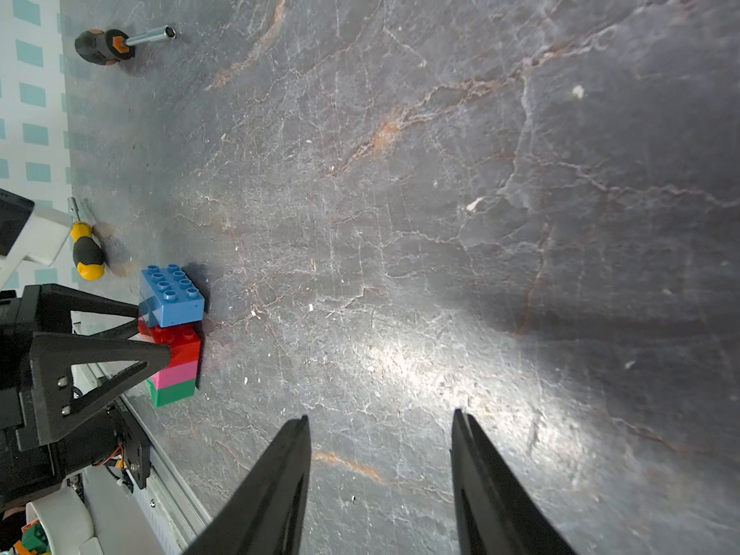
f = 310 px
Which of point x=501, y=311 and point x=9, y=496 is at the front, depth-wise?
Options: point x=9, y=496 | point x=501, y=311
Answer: point x=501, y=311
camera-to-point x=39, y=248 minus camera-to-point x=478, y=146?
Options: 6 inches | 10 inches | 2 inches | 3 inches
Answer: 3 inches
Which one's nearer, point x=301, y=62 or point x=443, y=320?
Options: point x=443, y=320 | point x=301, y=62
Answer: point x=443, y=320
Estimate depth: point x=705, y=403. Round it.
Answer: 4 inches
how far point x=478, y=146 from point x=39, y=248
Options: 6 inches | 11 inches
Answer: 11 inches
